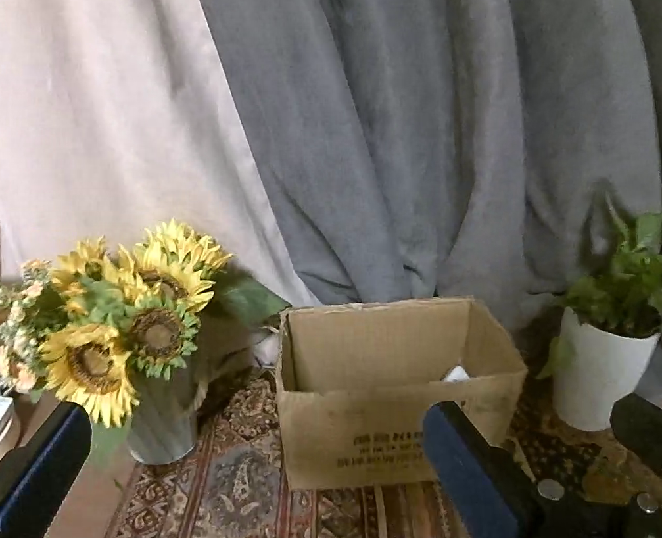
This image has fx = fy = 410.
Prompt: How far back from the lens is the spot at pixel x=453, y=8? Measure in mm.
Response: roughly 369 mm

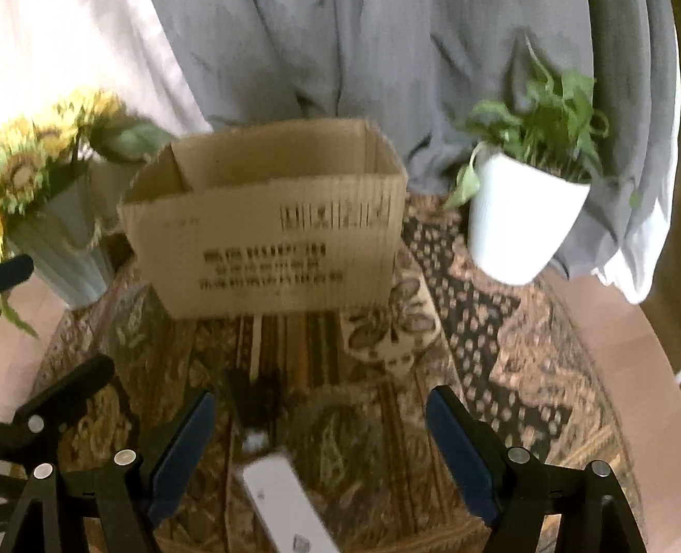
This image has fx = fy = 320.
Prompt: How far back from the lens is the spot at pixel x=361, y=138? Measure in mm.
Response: roughly 336 mm

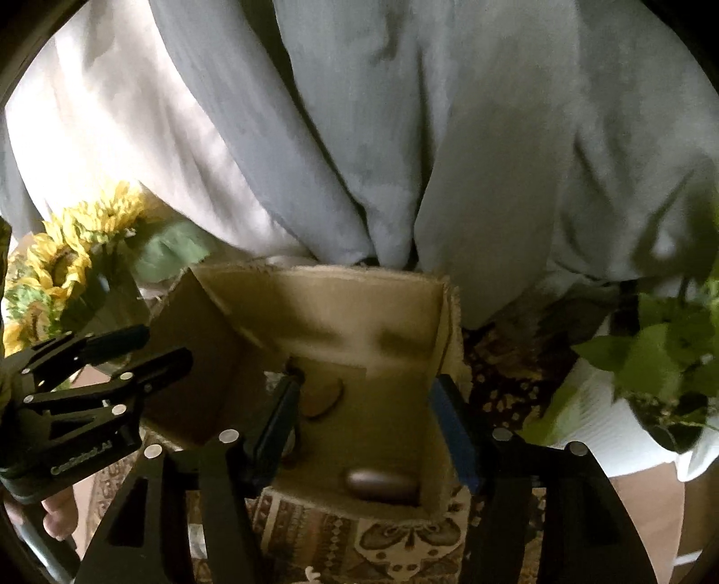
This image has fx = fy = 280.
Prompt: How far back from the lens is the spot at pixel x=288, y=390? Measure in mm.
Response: roughly 104 mm

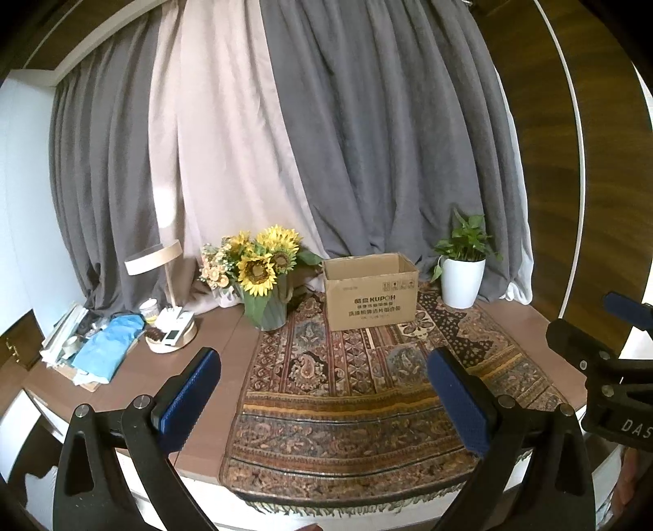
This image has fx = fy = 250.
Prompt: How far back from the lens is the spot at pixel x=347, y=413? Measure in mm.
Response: roughly 404 mm

